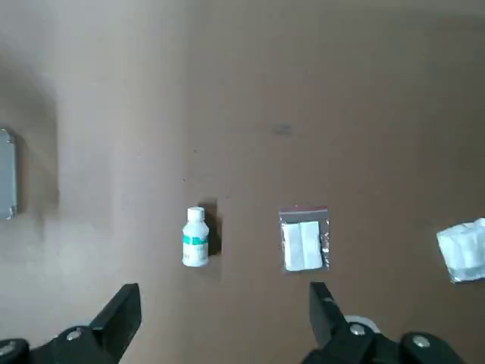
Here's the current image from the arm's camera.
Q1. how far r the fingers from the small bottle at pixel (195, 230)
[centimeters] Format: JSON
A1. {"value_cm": 36.0}

